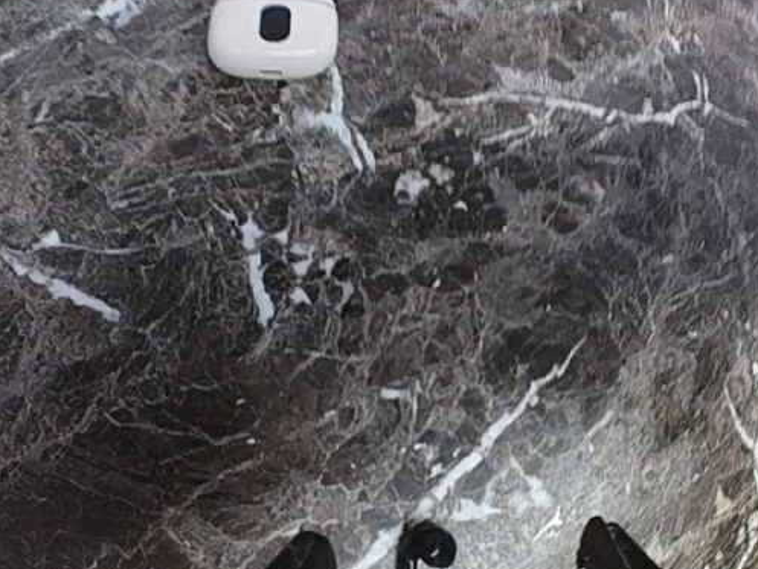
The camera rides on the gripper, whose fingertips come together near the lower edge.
how far is the charging case at (x=272, y=29) in front of gripper along the direction its pointing
Answer in millimeters. Roughly is fine. Answer in a sentence.
Answer:
I'd say 138mm.
So is the charging case at (x=272, y=29) left of the fingers, or right of them? Tell me briefly.
Answer:
The charging case at (x=272, y=29)? left.
